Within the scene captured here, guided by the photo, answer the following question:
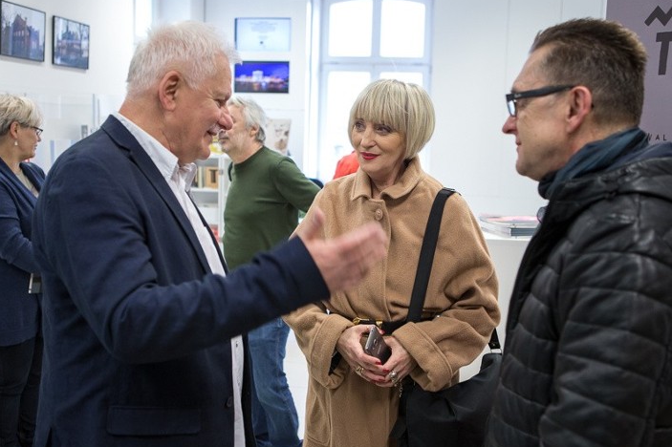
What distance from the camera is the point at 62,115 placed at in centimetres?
471

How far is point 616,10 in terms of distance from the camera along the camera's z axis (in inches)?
90.0

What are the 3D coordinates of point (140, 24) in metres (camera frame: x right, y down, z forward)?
(-2.24, -2.29, 7.57)

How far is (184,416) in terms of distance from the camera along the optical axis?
4.14 feet

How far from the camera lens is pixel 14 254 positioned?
9.10ft

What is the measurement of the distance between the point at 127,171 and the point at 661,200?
3.00 feet

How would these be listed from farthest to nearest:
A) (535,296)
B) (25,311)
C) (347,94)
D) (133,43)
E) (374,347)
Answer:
(347,94), (133,43), (25,311), (374,347), (535,296)

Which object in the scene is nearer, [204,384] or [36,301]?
[204,384]

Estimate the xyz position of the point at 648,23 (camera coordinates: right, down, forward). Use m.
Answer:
(1.02, -0.65, 2.17)

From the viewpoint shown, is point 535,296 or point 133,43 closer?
point 535,296

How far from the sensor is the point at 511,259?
2615mm

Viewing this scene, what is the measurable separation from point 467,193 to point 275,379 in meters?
5.68

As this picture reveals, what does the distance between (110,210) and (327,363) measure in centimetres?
87

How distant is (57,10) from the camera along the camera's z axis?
5.58m

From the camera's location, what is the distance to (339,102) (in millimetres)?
9026

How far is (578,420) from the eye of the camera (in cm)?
98

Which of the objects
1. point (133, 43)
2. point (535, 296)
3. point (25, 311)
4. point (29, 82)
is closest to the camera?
point (535, 296)

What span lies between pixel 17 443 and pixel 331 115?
6702 millimetres

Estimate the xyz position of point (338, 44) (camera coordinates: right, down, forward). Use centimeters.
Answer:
(4, -243, 896)

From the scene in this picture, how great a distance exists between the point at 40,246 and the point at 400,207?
3.24 ft

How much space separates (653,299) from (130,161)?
0.93m

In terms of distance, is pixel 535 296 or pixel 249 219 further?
pixel 249 219

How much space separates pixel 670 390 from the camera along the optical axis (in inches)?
39.1
